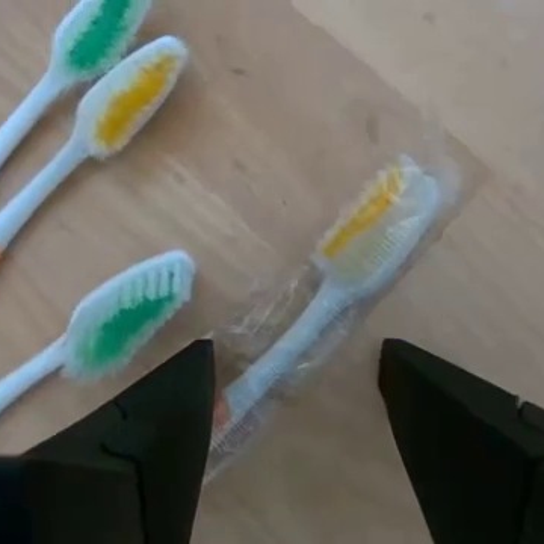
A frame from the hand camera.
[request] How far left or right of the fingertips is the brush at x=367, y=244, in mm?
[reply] 12 mm to the right
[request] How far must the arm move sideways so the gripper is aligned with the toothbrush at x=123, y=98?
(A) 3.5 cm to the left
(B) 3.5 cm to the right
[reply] A
